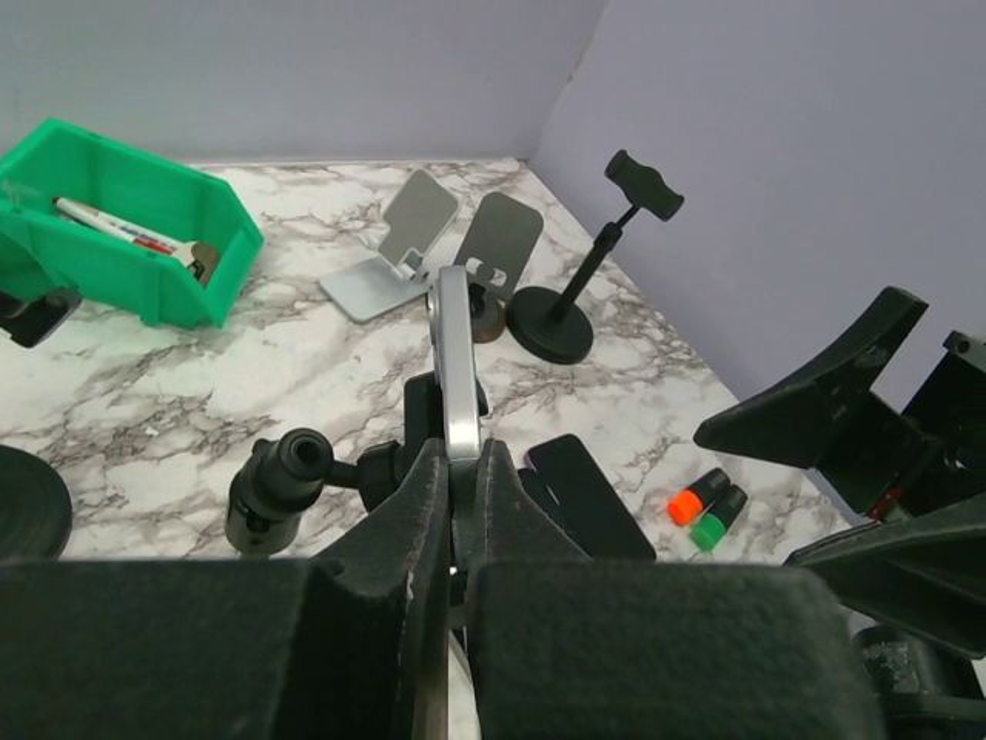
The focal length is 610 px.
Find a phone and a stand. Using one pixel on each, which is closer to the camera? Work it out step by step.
Phone: pixel (604, 528), depth ~ 55.3 cm
Stand: pixel (546, 322), depth ~ 69.7 cm
Comparison: 55.3 < 69.7
Closer: phone
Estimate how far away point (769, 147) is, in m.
0.720
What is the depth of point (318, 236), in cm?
65.2
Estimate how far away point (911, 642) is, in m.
0.435
